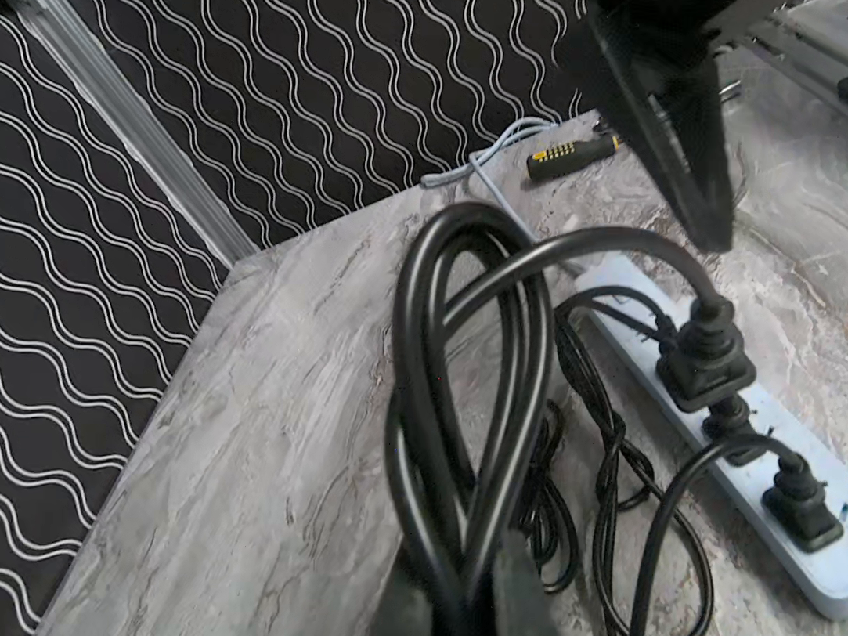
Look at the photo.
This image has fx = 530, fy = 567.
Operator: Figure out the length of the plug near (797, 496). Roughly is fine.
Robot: 4 cm
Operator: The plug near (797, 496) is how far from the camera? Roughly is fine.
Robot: 21 cm
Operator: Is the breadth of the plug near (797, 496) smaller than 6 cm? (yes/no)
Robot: yes
